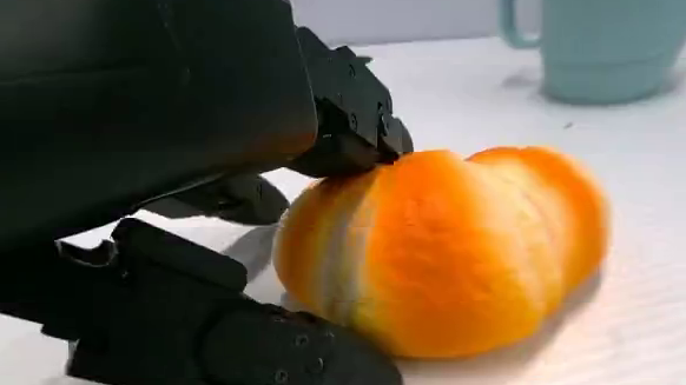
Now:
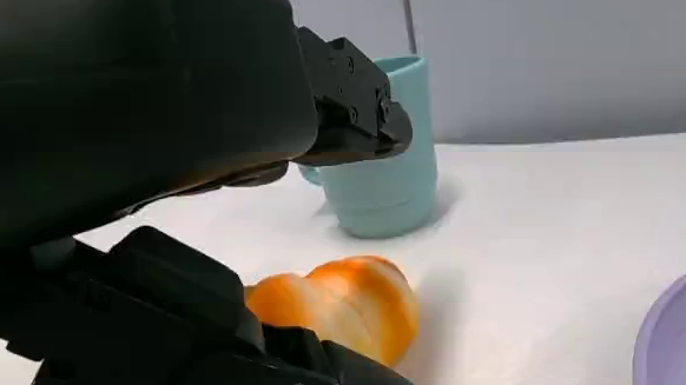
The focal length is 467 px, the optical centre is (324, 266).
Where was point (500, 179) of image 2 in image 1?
out of view
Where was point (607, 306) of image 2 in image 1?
out of view
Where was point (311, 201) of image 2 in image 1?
[484, 76]
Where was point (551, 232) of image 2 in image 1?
out of view
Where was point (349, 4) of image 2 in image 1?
out of view
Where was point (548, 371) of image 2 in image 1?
out of view
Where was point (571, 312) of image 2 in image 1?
out of view
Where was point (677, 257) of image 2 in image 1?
out of view
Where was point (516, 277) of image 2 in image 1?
out of view
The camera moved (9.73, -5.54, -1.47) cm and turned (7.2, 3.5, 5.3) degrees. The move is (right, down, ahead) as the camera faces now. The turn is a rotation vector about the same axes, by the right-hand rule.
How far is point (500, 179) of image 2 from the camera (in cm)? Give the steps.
Same point in image 1: out of view, so can't triangulate
Estimated depth ≈ 33.4 cm
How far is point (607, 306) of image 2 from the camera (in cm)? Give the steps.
Same point in image 1: out of view, so can't triangulate
Estimated depth ≈ 19.1 cm
